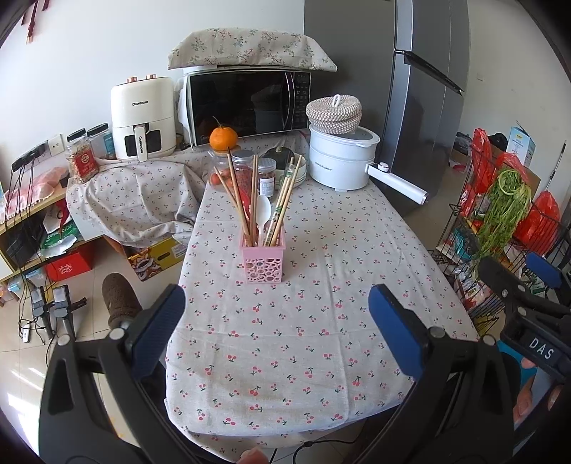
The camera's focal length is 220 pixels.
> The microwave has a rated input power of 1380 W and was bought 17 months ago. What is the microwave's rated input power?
The microwave's rated input power is 1380 W.
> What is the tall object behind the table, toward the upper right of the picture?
It is a grey refrigerator.
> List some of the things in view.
Microwave, refrigerator, utensils, pink basket, tablecloth, white pot, wire rack
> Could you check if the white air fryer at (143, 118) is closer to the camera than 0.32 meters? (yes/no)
No.
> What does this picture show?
A table with a patterned white cloth holds kitchen items and appliances in a room with a tall grey refrigerator, with black gripper parts in the foreground.
